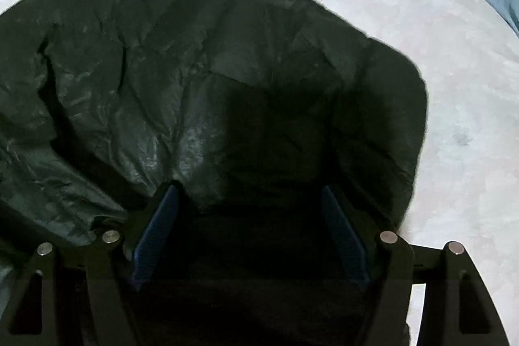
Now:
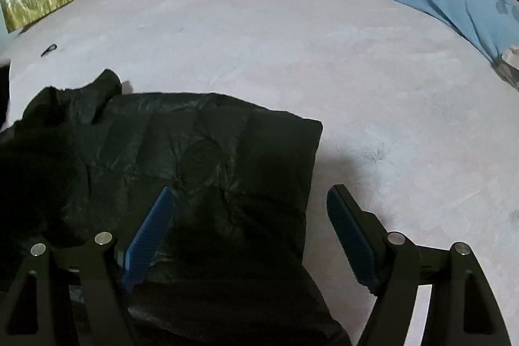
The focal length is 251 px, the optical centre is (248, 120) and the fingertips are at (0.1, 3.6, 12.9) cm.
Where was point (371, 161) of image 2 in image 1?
[458, 144]
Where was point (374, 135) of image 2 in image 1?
[462, 116]
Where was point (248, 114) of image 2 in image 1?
[367, 39]
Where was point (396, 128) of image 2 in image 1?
[479, 118]
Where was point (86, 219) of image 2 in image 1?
[108, 123]
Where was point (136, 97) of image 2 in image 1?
out of view
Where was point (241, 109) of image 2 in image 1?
[355, 31]
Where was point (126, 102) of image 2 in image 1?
out of view
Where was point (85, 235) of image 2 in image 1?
[102, 147]
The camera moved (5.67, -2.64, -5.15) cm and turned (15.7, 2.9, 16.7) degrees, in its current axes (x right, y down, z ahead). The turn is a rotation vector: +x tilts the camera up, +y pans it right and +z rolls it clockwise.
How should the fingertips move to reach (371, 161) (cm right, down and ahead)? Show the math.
Same point in image 1: (458, 144)
Lens distortion: too large to triangulate
Depth ≈ 20.7 cm
Right of the camera ≈ 11.2 cm
Down from the camera ≈ 3.7 cm
Offset = (right, down, depth) − fingertips = (11.2, 3.7, 20.7) − (0.1, 3.6, 12.9) = (11.1, 0.1, 7.8) cm
Would the fingertips close on that exact spot? no
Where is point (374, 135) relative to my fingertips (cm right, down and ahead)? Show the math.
Same point in image 1: (462, 116)
Lens distortion: too large to triangulate
Depth ≈ 22.7 cm
Right of the camera ≈ 12.5 cm
Down from the camera ≈ 1.4 cm
Offset = (right, down, depth) − fingertips = (12.5, 1.4, 22.7) − (0.1, 3.6, 12.9) = (12.4, -2.2, 9.8) cm
Would the fingertips close on that exact spot? no
